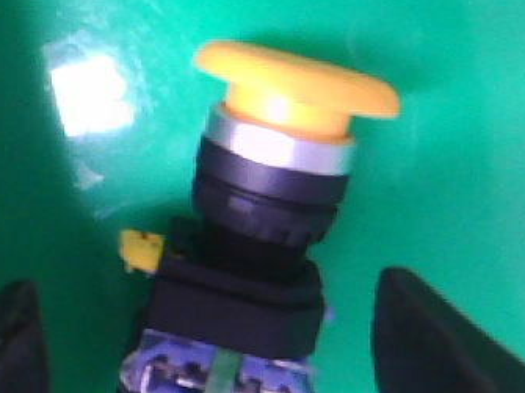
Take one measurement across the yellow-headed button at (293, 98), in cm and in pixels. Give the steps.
True span: about 1.3 cm
Edge pixels: (285, 131), (304, 58)
Span in the image = sqrt((304 - 285)^2 + (131 - 58)^2) = 75 px
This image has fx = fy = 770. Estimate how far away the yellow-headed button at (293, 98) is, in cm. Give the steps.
Depth = focal length * true span / span in the image = 770 * 1.3 / 75 = 13.3 cm
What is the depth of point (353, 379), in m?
0.160
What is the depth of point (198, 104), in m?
0.152
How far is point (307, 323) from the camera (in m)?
0.135
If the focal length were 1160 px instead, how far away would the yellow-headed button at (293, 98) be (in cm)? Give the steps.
Depth = focal length * true span / span in the image = 1160 * 1.3 / 75 = 20.1 cm
